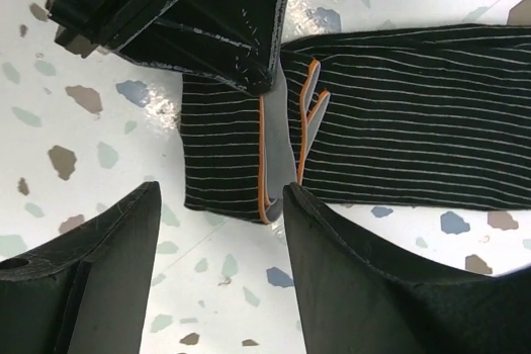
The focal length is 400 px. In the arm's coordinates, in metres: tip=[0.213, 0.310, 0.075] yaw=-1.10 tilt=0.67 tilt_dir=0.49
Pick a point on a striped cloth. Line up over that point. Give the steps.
Striped cloth: pixel (432, 116)
Going straight down, the gripper lands at: (221, 161)
Offset right in the image ≈ 0.105 m
Offset up in the image ≈ 0.021 m
Image right, in the arm's axes = (cos(yaw), sin(yaw)) = (cos(-1.10), sin(-1.10)) = (0.454, -0.891)
Image up, in the arm's axes = (-sin(yaw), cos(yaw)) = (0.891, 0.454)
Move = offset right × image right + offset up × image up = 0.105 × (0.454, -0.891) + 0.021 × (0.891, 0.454) = (0.066, -0.084) m
Target = tip + move = (0.213, 0.310) + (0.066, -0.084) = (0.279, 0.226) m
Distance to move = √(0.066² + (-0.084)²) = 0.107 m
Already lined up (within 0.02 m)? 0.107 ≥ 0.02, so no
